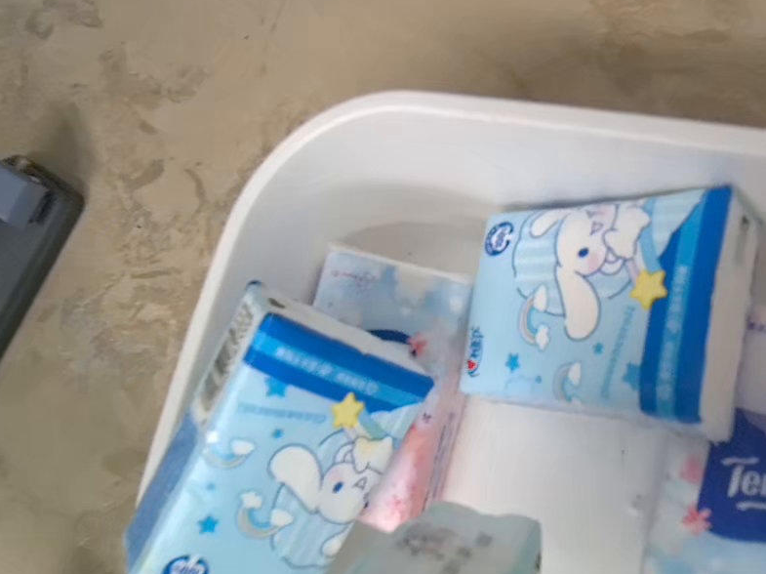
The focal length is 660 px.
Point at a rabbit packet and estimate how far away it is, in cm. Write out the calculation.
Location: (612, 294)
Edge pixels: (477, 277), (746, 316)
Size in the image = √((746 − 477)² + (316 − 277)²) = 272 px
Actual size ≈ 7.4 cm
Depth = focal length × actual size / size in the image = 660 × 7.4 / 272 = 18.0 cm
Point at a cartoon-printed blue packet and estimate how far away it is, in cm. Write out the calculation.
Location: (306, 400)
Edge pixels: (180, 425), (359, 513)
Size in the image = √((359 − 180)² + (513 − 425)²) = 199 px
Actual size ≈ 5.3 cm
Depth = focal length × actual size / size in the image = 660 × 5.3 / 199 = 17.6 cm
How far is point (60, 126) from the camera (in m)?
0.334
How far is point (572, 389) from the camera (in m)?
0.168
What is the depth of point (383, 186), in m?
0.230
